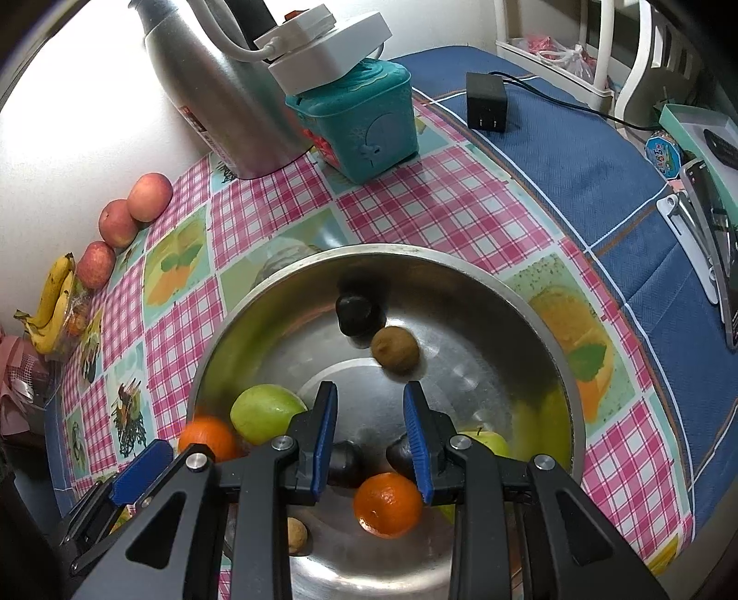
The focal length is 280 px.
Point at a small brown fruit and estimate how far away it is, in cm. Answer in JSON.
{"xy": [395, 349], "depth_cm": 15.3}
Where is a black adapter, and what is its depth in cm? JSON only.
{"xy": [486, 108], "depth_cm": 18.1}
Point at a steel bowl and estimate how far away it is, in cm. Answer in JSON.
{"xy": [492, 354], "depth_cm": 14.5}
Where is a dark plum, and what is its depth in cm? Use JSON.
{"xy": [354, 314], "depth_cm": 16.1}
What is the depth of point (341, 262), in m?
0.16
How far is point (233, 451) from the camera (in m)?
0.14
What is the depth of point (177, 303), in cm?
23.2
